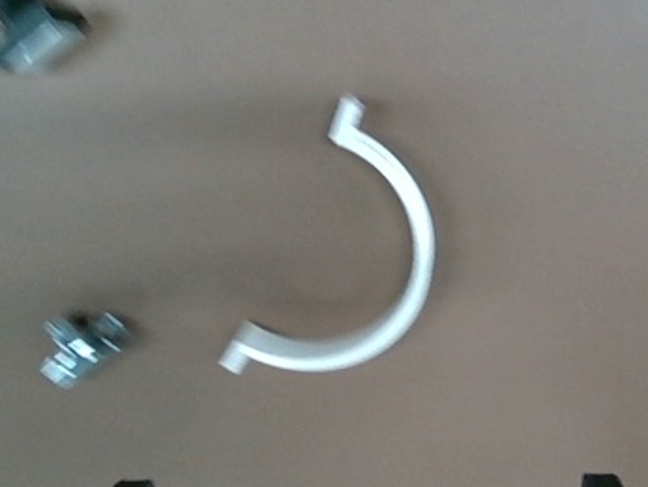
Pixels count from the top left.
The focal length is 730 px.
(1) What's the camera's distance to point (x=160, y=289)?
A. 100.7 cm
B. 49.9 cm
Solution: B.
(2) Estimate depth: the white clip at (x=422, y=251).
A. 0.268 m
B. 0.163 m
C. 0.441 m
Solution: C.
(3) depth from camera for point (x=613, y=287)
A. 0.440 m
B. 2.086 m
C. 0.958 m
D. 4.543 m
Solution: A.
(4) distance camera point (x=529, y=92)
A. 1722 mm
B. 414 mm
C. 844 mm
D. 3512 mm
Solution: B.
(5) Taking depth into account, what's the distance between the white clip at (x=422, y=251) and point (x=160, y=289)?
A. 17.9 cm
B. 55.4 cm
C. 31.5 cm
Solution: A.
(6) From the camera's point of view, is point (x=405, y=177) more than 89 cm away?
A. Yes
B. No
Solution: B.
